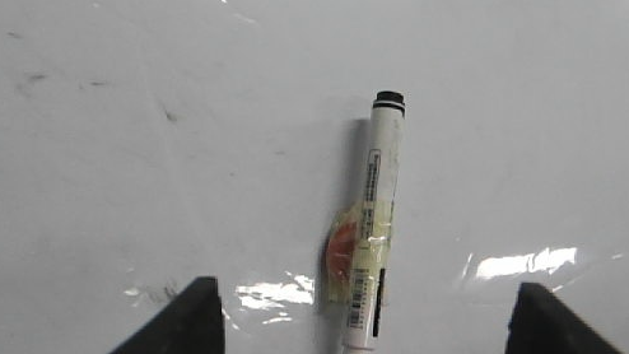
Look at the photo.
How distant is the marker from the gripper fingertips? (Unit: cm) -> Approx. 15.3 cm.
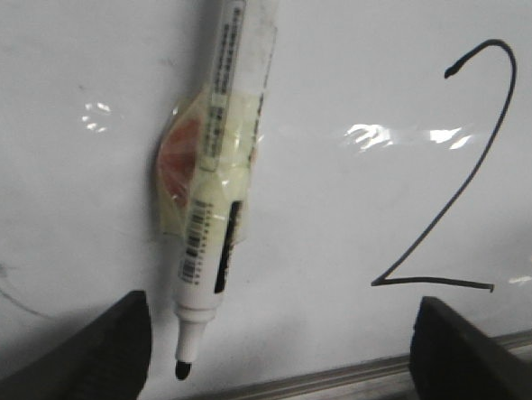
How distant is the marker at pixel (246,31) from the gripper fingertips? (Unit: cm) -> Approx. 7.5 cm.
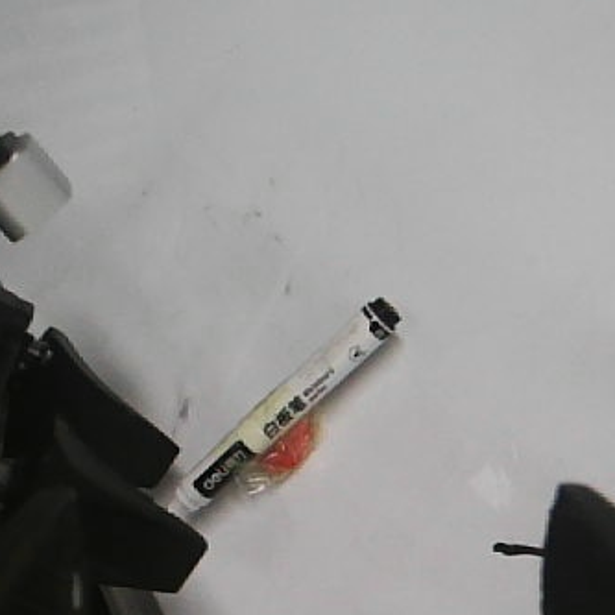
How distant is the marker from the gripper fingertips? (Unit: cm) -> Approx. 23.9 cm.
